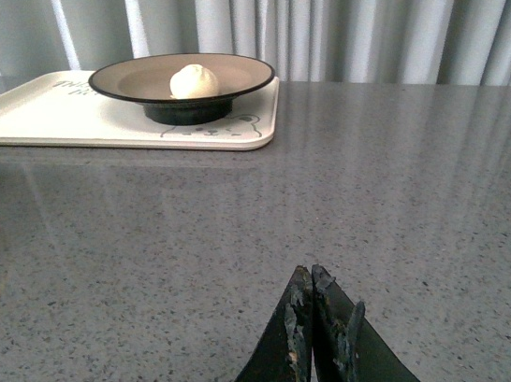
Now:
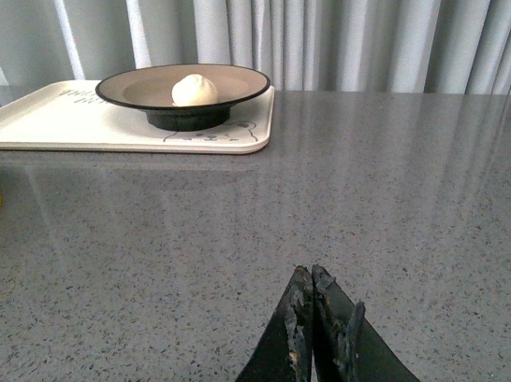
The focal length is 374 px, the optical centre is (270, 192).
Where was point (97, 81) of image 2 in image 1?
[92, 72]
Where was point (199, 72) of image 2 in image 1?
[200, 62]
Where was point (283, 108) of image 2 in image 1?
[288, 101]
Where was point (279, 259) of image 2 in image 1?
[285, 270]
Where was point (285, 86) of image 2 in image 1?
[291, 77]
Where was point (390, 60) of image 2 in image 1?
[401, 50]
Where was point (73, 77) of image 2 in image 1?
[68, 67]
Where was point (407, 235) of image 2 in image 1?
[426, 243]
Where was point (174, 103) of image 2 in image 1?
[172, 95]
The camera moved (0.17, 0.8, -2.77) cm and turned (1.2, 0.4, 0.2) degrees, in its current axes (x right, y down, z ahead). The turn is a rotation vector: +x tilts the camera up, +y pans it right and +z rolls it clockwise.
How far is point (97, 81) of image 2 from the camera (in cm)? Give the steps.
Match in image 1: (92, 72)
Lens distortion: small
Without the rotation = (92, 72) rotated by (-1.2, -0.4, -0.2) degrees = (90, 81)
Parallax in x = 90 - 97 = -7 px, too small to triangulate
Estimated depth ≈ 66.6 cm
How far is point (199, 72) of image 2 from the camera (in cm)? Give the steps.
Match in image 1: (200, 62)
Lens distortion: small
Without the rotation = (200, 62) rotated by (-1.2, -0.4, -0.2) degrees = (197, 71)
Parallax in x = 197 - 199 = -2 px, too small to triangulate
Estimated depth ≈ 59.2 cm
